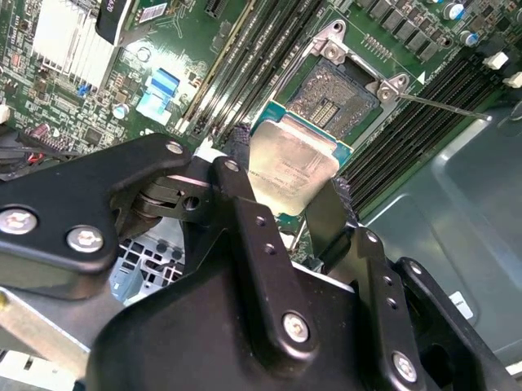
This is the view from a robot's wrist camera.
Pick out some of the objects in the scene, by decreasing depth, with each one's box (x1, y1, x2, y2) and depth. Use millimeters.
- cylindrical capacitor: [29, 123, 51, 139]; 240 mm
- cylindrical capacitor: [113, 103, 129, 120]; 231 mm
- metal CPU socket: [287, 59, 379, 139]; 219 mm
- green motherboard: [0, 0, 522, 208]; 212 mm
- silver heatsink: [33, 0, 117, 89]; 198 mm
- cylindrical capacitor: [460, 30, 479, 46]; 191 mm

